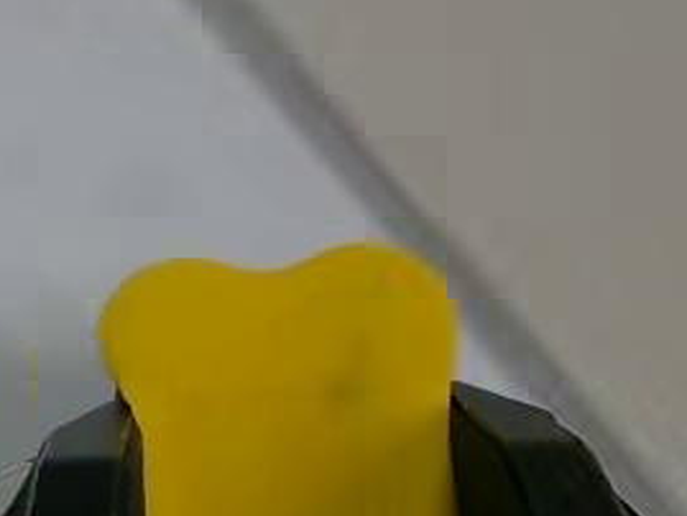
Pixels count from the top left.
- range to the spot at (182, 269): 0.09 metres
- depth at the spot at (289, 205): 0.14 metres
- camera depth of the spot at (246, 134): 0.15 metres
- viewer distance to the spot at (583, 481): 0.08 metres
